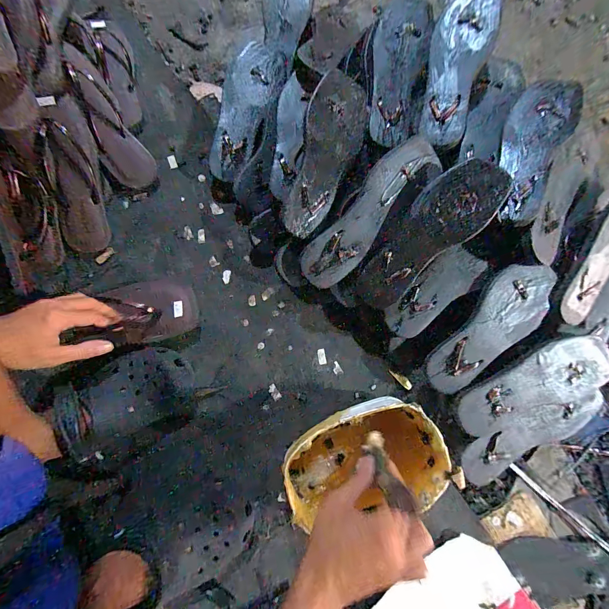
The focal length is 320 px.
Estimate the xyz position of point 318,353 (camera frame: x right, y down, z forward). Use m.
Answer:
(0.022, 0.076, 0.499)

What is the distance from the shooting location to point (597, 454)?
1.575 feet

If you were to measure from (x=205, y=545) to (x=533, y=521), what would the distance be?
458 millimetres

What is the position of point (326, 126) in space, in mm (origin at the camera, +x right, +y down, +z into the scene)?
(32, -261, 469)

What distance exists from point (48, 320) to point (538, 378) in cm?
63.1

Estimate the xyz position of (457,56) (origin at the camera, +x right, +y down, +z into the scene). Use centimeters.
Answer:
(21.9, -35.5, 45.9)

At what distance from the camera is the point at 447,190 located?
434 millimetres

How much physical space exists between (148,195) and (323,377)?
41.0 centimetres

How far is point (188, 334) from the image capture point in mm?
475

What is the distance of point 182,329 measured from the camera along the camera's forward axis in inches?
18.58

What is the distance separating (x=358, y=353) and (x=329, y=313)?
7.5 centimetres

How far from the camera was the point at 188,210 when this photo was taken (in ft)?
1.75

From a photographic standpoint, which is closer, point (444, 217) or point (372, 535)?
point (372, 535)

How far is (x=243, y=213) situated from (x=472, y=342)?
39.6cm

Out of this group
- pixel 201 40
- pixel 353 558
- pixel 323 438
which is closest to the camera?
pixel 353 558

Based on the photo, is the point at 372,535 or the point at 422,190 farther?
the point at 422,190

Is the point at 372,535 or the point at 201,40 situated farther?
the point at 201,40

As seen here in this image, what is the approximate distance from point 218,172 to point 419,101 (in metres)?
0.33

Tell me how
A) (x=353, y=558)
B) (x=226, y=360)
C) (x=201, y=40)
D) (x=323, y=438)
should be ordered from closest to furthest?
(x=353, y=558) < (x=323, y=438) < (x=226, y=360) < (x=201, y=40)

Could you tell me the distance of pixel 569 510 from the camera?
1.528 feet

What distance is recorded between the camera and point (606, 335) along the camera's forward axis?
1.524 ft

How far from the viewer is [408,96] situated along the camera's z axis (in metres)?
0.48

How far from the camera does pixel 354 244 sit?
1.472 feet
